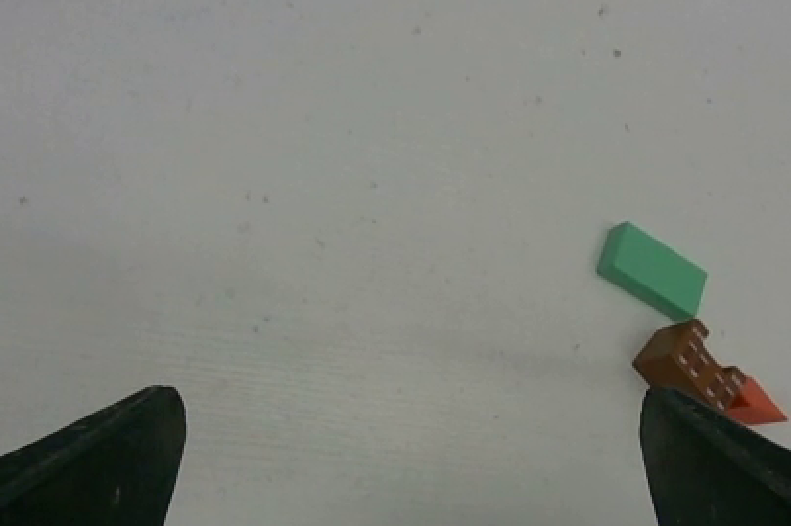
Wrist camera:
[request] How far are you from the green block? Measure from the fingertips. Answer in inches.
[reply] 11.2 in, roughly.
